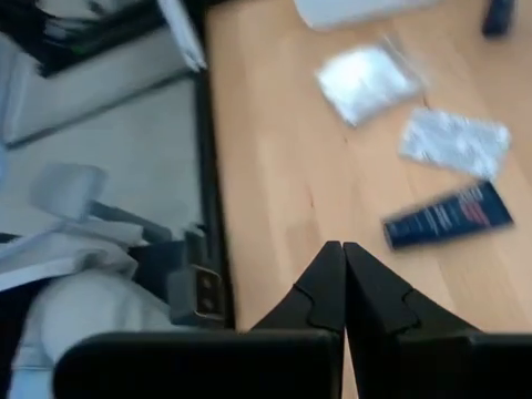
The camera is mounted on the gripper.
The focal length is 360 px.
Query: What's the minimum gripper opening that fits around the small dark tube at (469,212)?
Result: 4cm
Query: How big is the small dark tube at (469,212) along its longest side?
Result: 10cm
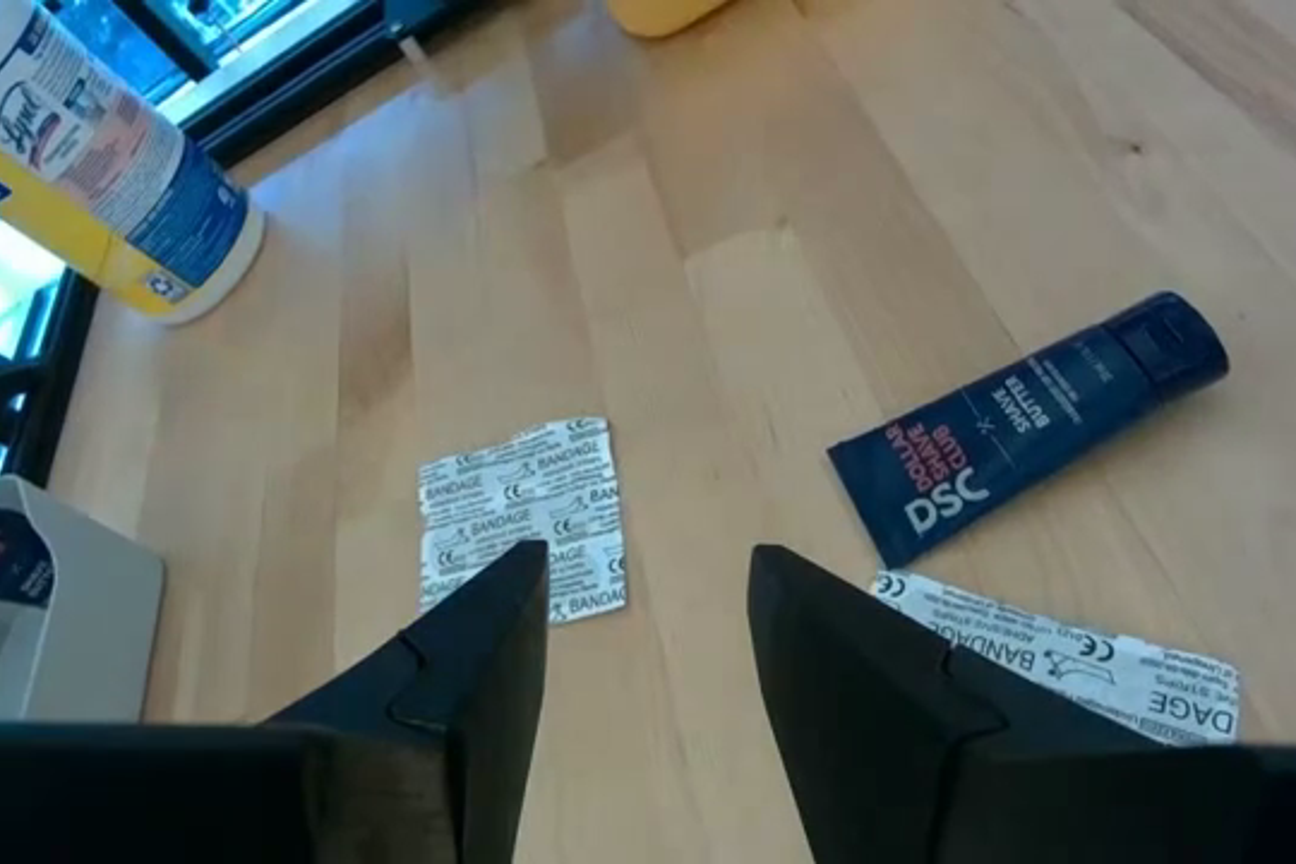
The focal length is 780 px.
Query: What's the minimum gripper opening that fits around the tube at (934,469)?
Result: 3cm
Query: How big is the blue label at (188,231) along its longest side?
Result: 7cm
